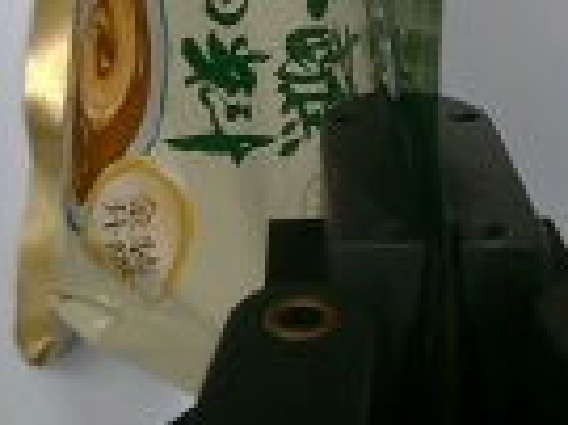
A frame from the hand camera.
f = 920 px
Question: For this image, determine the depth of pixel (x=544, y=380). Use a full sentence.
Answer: From the viewpoint of this photo, pixel (x=544, y=380) is 70 mm away.

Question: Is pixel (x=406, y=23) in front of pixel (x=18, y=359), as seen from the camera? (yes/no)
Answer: yes

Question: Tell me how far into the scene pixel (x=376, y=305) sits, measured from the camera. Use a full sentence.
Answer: In camera coordinates, pixel (x=376, y=305) has a depth of 81 mm.

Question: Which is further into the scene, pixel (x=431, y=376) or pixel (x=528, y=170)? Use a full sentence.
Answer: Comparing pixel (x=431, y=376) with pixel (x=528, y=170), the object at greater depth is pixel (x=528, y=170).

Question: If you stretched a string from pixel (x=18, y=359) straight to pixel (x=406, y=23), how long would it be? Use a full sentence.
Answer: Going straight from pixel (x=18, y=359) to pixel (x=406, y=23) covers 152 mm.

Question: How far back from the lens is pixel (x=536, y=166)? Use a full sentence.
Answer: The estimated depth of pixel (x=536, y=166) from the camera is 207 mm.

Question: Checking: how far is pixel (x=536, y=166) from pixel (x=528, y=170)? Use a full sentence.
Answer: The real-world distance between pixel (x=536, y=166) and pixel (x=528, y=170) is approximately 2 mm.

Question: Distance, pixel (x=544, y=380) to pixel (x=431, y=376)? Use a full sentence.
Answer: The straight-line distance between pixel (x=544, y=380) and pixel (x=431, y=376) is 14 mm.

